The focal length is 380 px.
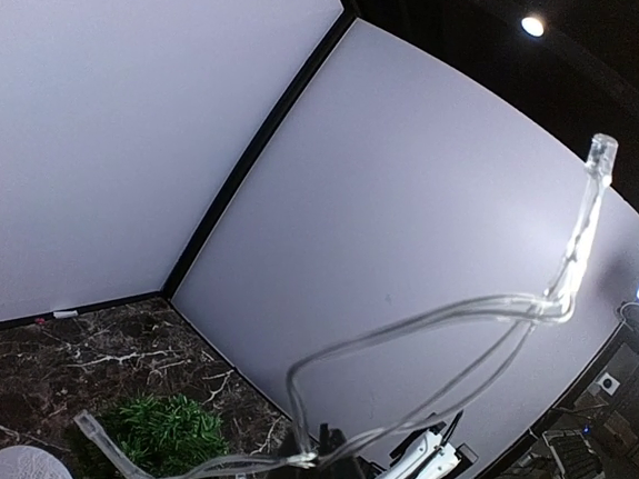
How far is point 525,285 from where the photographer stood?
78.7 cm

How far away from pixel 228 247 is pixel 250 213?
11.4cm

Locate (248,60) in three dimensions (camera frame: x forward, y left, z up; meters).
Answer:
(0.755, 0.151, 0.388)

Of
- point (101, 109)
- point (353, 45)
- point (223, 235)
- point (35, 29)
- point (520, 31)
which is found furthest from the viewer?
point (520, 31)

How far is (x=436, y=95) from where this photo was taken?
0.845m

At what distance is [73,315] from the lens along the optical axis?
73.0cm

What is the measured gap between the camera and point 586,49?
1.924 m

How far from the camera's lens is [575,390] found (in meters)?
0.724

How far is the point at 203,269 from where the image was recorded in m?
1.055

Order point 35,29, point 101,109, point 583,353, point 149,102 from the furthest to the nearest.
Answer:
point 583,353, point 149,102, point 101,109, point 35,29

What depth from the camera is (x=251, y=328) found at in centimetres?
100.8

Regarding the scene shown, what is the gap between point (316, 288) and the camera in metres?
0.948

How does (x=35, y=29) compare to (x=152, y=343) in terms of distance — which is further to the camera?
(x=152, y=343)

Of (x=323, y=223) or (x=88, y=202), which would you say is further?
(x=323, y=223)

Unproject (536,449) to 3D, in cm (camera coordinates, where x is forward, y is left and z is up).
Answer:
(74.3, -54.3, -51.7)

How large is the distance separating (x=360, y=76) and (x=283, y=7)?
0.891ft

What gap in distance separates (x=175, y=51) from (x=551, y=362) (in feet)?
3.397

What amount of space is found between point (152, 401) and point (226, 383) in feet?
1.812

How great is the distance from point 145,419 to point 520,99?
3.799 m

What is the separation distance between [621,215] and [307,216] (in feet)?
2.576

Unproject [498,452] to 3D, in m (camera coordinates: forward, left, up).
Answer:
(0.800, -0.464, -0.544)

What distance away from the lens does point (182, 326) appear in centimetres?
96.1

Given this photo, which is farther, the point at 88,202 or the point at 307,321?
the point at 307,321
